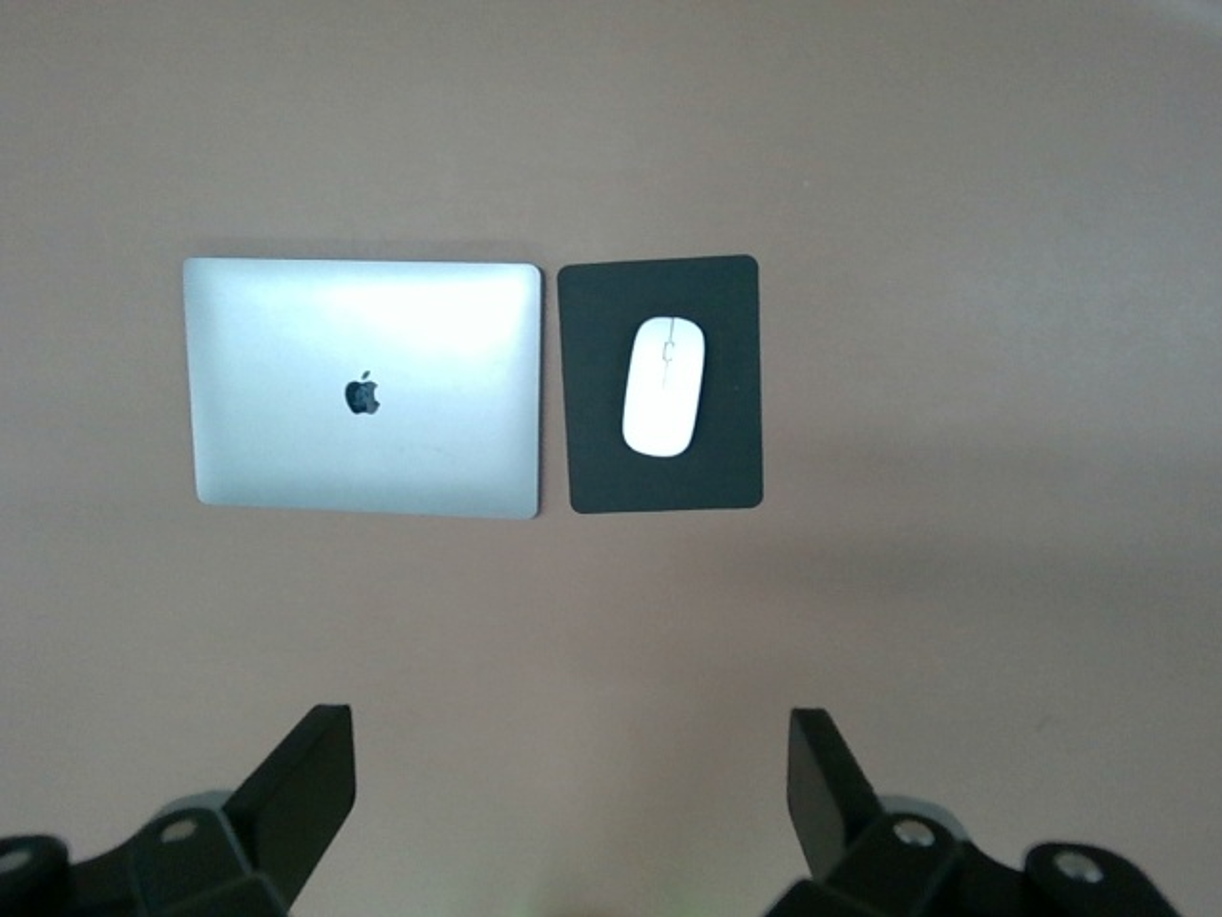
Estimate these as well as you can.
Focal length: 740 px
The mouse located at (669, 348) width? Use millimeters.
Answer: 61
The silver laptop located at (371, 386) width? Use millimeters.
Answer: 208
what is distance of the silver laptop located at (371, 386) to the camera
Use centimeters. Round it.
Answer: 62
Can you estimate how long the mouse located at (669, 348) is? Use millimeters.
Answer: 112
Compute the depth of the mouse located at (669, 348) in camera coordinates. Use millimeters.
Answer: 599
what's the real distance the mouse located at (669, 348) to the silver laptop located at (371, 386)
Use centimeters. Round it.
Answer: 25
